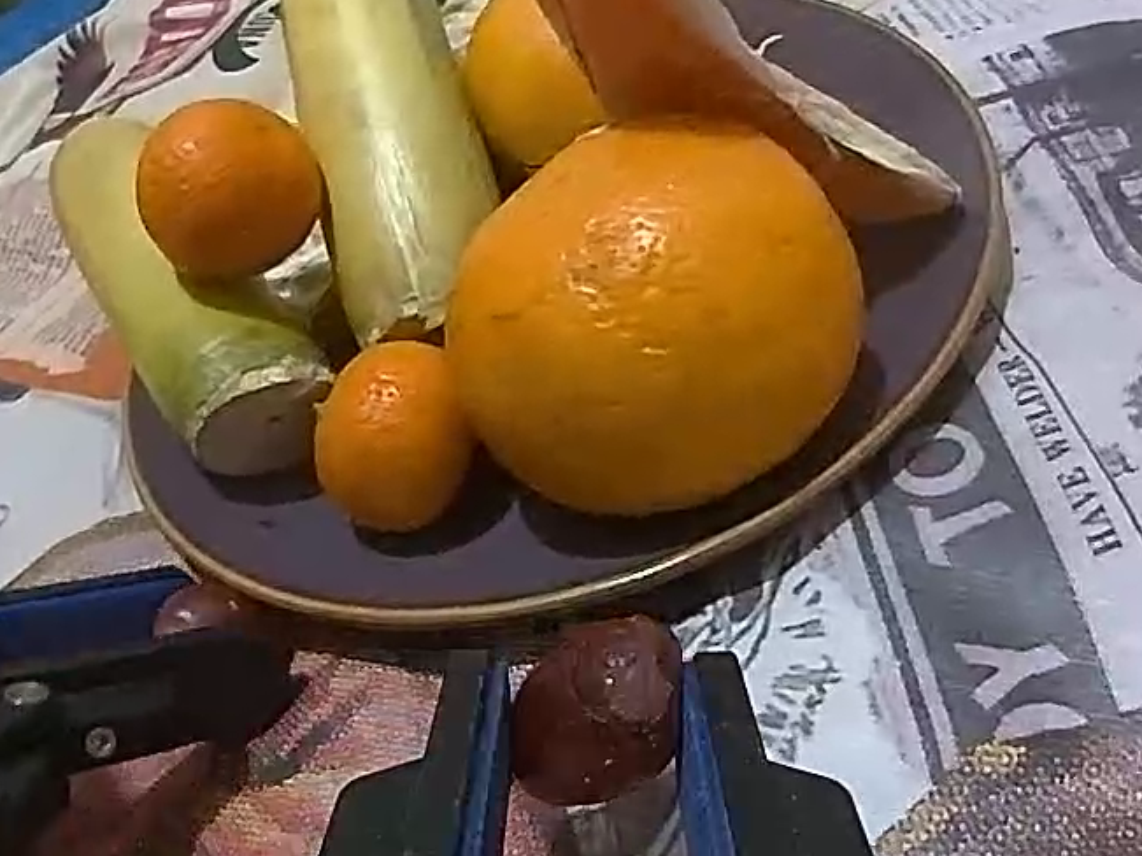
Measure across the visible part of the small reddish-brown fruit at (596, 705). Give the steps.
Real size ≈ 2.2 cm
Opposite edges: (596, 621), (596, 806)
Size in pixels = 806 - 621 = 185 px
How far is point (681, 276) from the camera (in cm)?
14.7
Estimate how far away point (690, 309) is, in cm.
14.6
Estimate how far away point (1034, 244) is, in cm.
20.0
